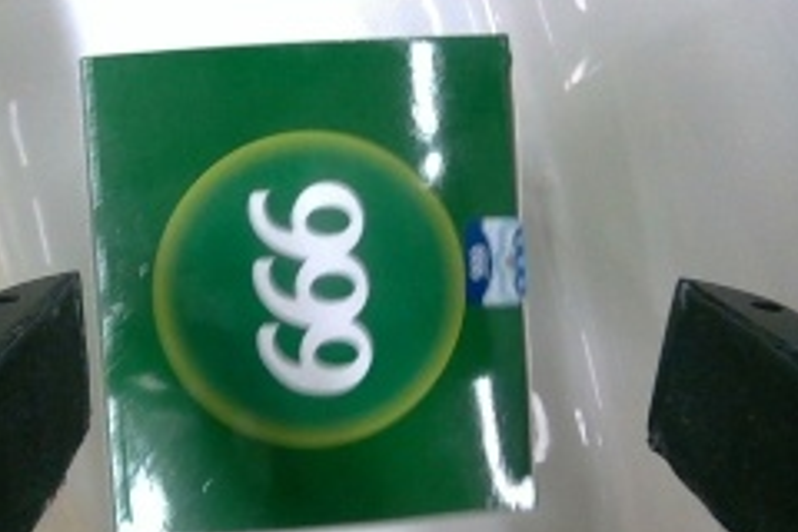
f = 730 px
How wide does the green box measure? No need to be exact.
=> About 8 centimeters
Guess how far the green box is from the lens. No need to be exact.
=> About 13 centimeters
